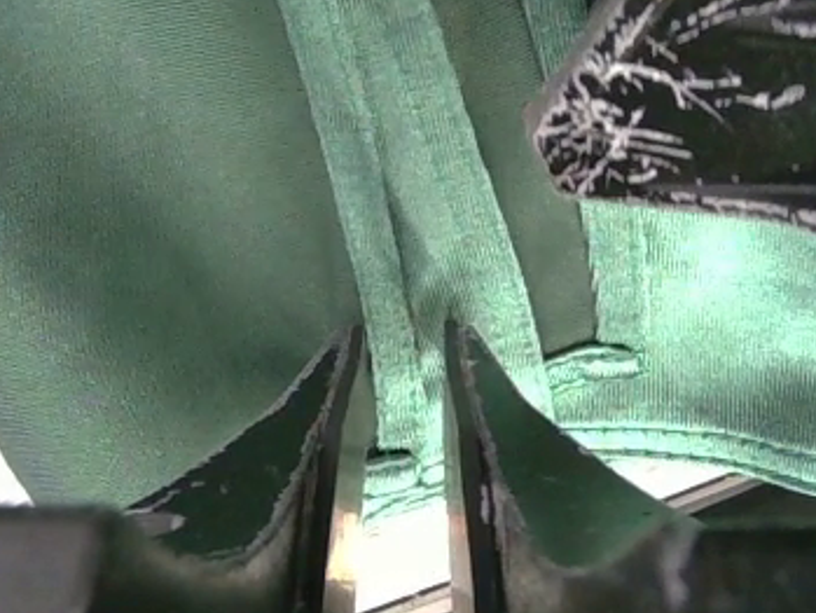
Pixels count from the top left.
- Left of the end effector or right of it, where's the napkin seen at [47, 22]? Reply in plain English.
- To bring the tool in line with the napkin seen at [47, 22], nudge it left.
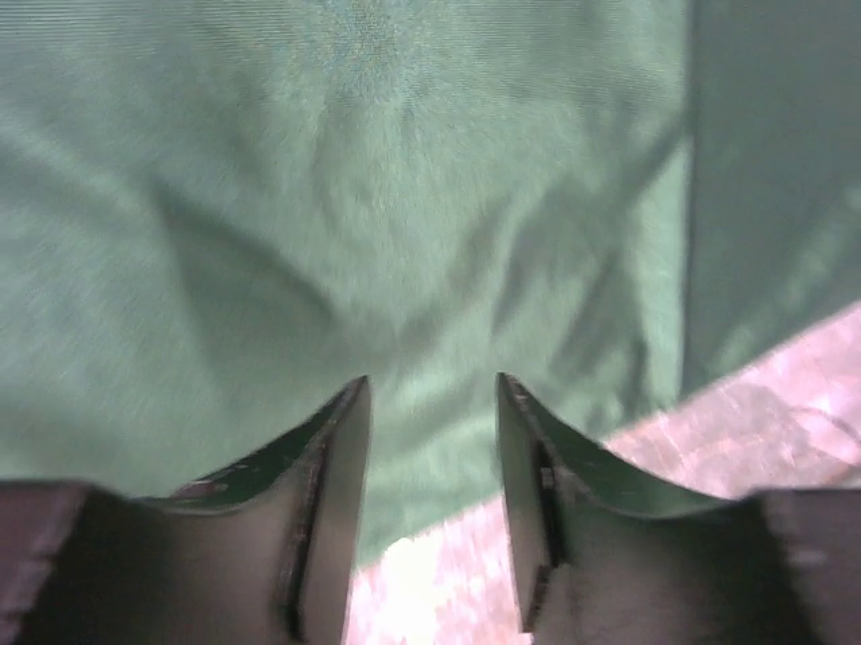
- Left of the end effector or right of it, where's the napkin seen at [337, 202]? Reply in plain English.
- To bring the tool in line with the napkin seen at [337, 202], nudge it left.
